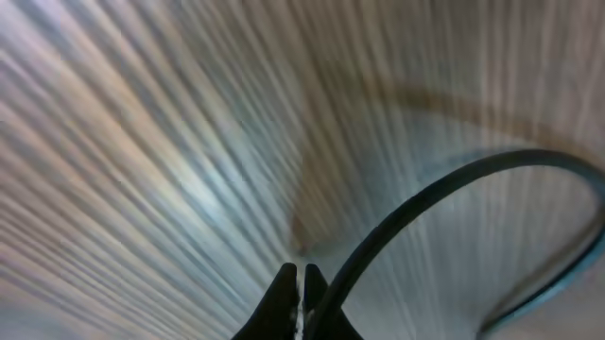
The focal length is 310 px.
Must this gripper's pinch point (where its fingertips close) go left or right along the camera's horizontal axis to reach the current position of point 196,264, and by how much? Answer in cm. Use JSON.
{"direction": "left", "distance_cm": 3.6}

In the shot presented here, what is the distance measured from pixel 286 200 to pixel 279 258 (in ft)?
0.093

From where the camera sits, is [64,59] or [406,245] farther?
[406,245]

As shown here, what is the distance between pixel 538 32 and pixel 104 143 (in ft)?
0.297

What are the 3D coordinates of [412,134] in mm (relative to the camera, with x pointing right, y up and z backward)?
(24, 8, -68)

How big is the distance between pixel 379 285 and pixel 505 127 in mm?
73

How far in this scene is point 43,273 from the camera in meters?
0.111

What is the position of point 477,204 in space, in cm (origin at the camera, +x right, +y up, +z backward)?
(4.8, -0.9, -8.3)

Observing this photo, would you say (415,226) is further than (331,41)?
Yes

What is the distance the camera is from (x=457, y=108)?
63mm

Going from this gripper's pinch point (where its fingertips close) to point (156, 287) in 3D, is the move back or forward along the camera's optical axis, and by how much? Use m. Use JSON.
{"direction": "forward", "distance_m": 0.022}

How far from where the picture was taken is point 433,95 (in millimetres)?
61

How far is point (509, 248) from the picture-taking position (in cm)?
9.8

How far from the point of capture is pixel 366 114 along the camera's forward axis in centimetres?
6.4

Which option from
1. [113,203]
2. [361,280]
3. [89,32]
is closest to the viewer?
[89,32]

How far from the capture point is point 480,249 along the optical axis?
0.321ft

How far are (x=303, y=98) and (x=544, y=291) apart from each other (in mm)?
124

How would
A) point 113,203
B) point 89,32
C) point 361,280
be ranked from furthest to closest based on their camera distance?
point 361,280, point 113,203, point 89,32

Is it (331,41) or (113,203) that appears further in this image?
(113,203)

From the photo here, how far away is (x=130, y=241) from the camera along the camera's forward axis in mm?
96

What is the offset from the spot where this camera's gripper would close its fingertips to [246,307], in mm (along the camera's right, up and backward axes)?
(-23, -23, -33)

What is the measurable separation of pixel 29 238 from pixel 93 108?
6.3 centimetres

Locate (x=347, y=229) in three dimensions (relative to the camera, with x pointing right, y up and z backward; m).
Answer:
(0.013, -0.018, -0.091)

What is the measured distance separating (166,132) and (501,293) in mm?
131

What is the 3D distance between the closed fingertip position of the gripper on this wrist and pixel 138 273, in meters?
0.060

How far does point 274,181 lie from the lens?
78 millimetres

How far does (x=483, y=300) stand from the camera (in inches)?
4.82
